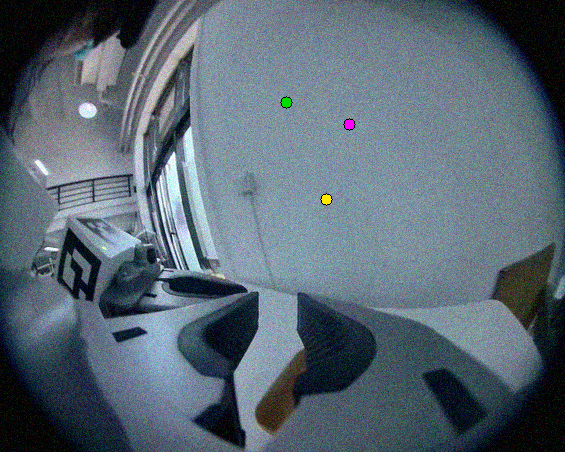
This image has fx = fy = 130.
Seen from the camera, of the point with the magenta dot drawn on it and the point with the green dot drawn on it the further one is the point with the green dot drawn on it.
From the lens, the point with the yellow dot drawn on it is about 43.1 centimeters away.
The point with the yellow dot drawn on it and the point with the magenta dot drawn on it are 26.3 centimeters apart.
